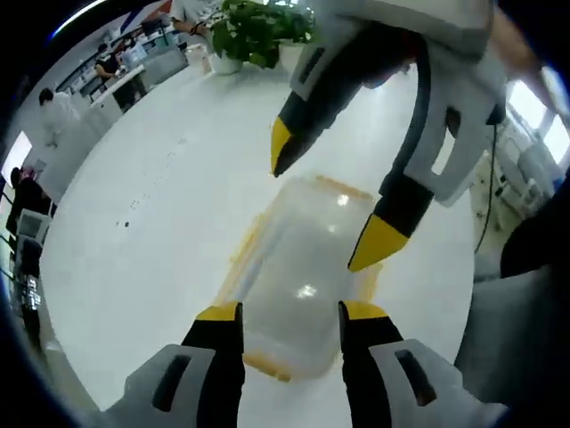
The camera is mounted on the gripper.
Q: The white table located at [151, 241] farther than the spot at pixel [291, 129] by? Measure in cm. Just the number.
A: 11.4
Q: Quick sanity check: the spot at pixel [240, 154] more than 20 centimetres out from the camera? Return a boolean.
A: true
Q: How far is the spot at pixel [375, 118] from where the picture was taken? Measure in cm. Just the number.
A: 35.2
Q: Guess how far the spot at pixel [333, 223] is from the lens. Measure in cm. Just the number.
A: 24.0
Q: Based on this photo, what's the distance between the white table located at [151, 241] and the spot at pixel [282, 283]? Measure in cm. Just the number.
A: 21.0
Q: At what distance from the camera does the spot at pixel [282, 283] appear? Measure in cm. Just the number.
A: 20.8
